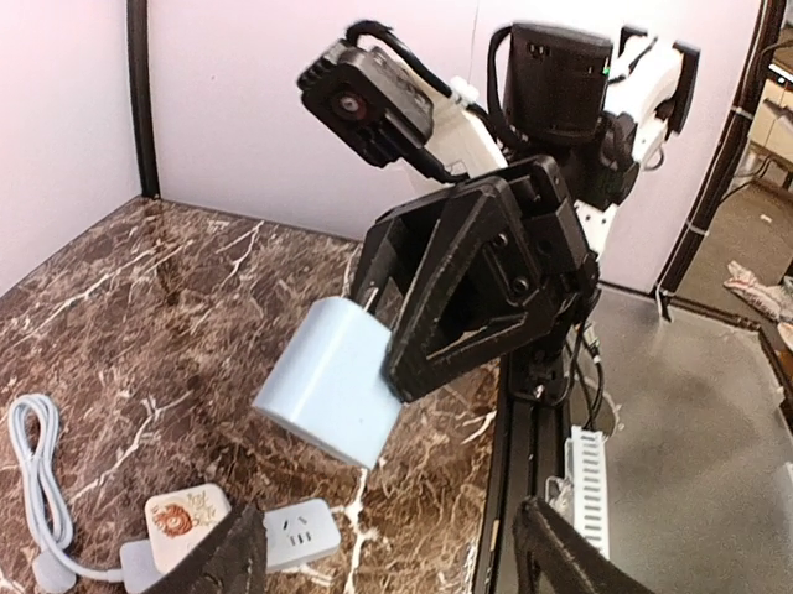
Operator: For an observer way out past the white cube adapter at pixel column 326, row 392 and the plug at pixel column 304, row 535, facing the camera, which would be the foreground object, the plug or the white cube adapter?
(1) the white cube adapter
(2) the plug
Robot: 2
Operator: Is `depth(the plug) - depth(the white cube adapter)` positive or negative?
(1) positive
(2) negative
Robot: 1
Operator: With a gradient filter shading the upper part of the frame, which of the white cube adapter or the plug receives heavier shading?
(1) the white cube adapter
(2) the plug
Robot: 1
